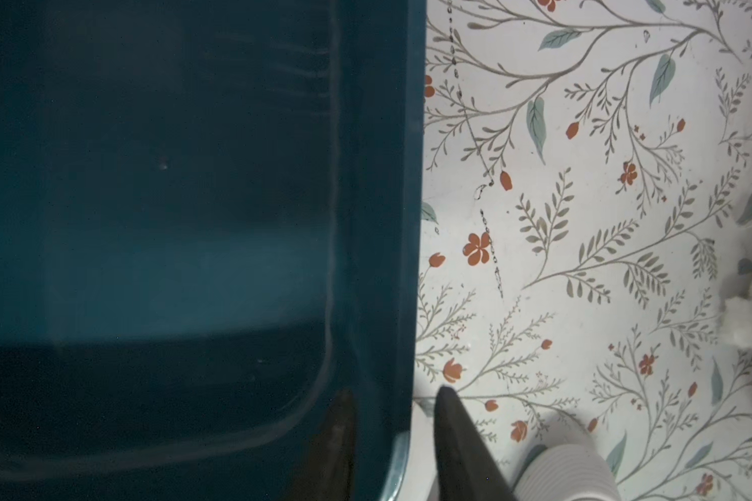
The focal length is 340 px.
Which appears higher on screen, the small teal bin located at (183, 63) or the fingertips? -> The small teal bin located at (183, 63)
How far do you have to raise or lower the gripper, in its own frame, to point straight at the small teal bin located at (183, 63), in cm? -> 7.8 cm up
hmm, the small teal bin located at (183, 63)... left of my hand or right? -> Left
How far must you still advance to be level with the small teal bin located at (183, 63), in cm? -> Roughly 7.7 cm
